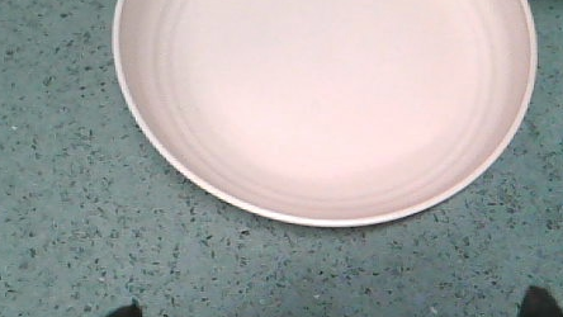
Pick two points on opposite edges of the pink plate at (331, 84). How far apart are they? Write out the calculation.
Real span ≈ 18.6 cm
Edge pixels: (121, 84), (531, 84)
Span in pixels = 531 − 121 = 410 px
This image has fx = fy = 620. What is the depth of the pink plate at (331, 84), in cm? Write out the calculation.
Depth = focal length × real span ÷ span in pixels = 620 × 18.6 ÷ 410 = 28.1 cm
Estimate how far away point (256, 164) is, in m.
0.292
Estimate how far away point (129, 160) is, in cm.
29.2
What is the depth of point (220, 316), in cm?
27.0
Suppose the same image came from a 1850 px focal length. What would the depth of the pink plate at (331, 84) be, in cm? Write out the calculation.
Depth = focal length × real span ÷ span in pixels = 1850 × 18.6 ÷ 410 = 83.9 cm
